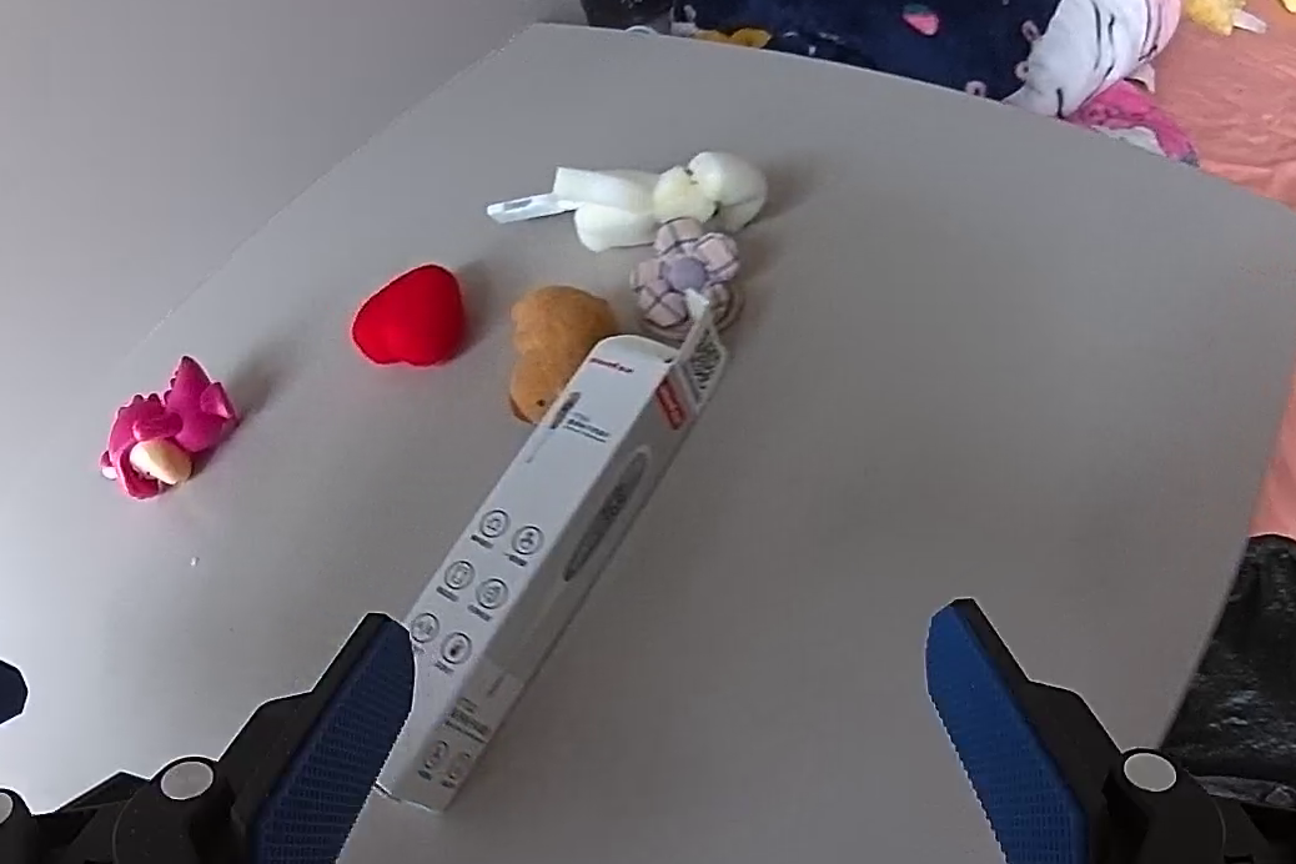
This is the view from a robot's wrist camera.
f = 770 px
[request] Would the white thermometer box @ (541, 538) go between two walls 8 cm apart? Reply YES or NO.
[reply] YES.
[request] The white thermometer box @ (541, 538) is how far from the camera (cm)?
[reply] 19 cm.
